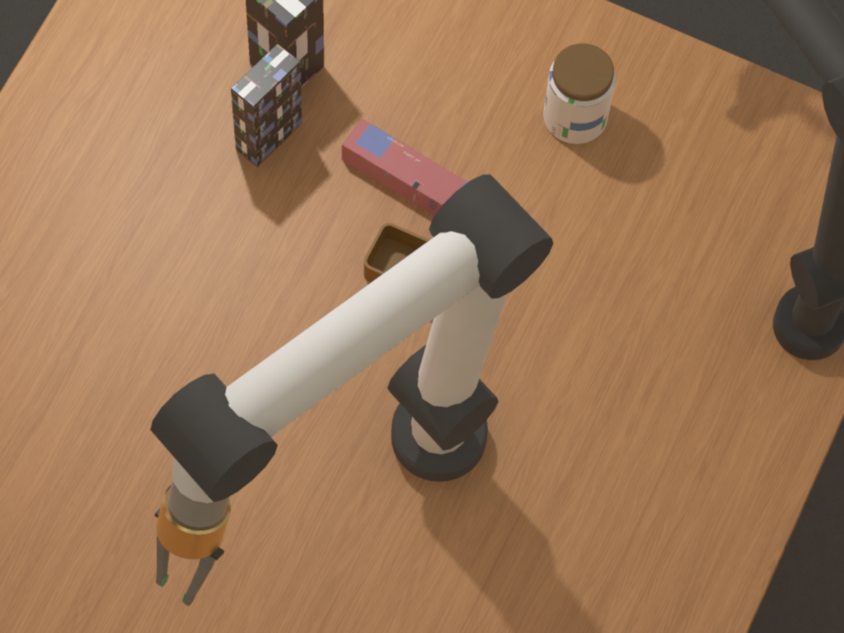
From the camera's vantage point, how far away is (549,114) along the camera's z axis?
3.329 meters

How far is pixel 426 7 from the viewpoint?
3.434 meters

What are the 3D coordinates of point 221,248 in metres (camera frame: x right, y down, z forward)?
(-0.254, -0.086, 3.287)

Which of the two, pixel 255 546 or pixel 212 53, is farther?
pixel 212 53

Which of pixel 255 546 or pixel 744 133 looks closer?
pixel 255 546

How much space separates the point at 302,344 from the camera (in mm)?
2670

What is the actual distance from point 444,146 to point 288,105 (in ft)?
0.711

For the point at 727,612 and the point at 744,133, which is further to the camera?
the point at 744,133

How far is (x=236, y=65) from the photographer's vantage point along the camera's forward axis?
11.128 feet

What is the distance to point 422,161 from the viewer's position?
129.78 inches

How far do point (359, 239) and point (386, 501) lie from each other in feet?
1.158

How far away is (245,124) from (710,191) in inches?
23.73

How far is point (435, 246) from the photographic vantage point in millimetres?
2703

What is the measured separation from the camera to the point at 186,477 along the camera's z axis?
2.681 metres

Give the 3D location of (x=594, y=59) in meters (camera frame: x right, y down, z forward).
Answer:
(0.217, -0.322, 3.264)

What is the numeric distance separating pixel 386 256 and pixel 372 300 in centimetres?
60.7

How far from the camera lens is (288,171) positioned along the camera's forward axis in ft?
10.933
